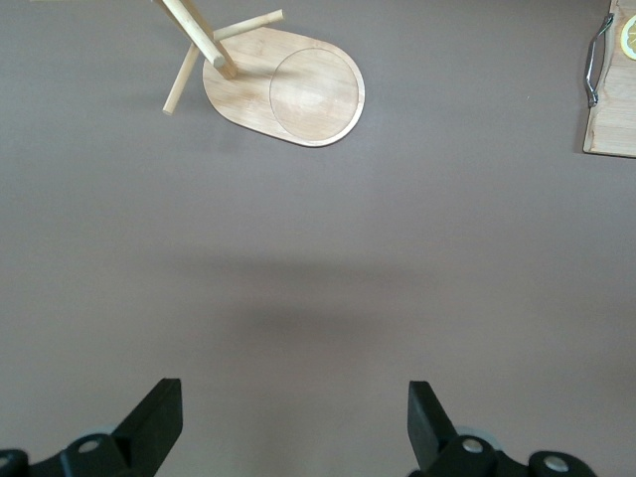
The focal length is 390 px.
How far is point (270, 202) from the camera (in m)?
0.545
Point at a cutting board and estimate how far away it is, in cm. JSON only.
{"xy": [610, 134], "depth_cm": 51.8}
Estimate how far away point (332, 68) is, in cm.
50.5
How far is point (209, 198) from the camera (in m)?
0.543
